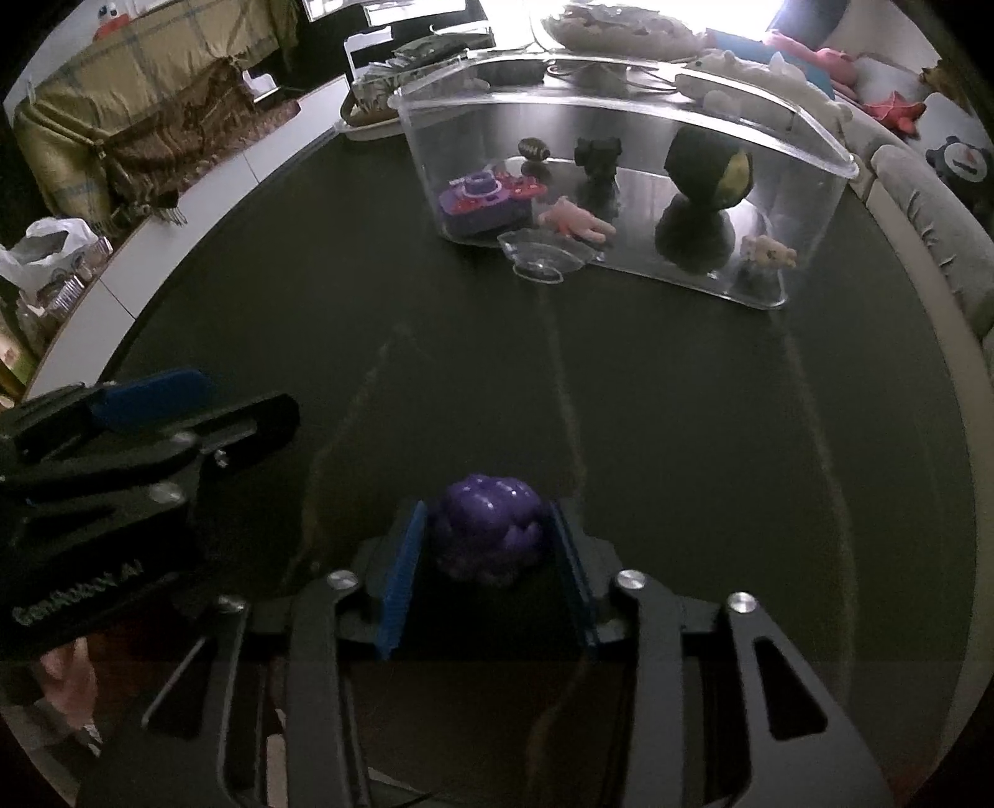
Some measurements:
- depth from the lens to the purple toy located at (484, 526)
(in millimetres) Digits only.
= 103
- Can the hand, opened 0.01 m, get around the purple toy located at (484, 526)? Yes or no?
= No
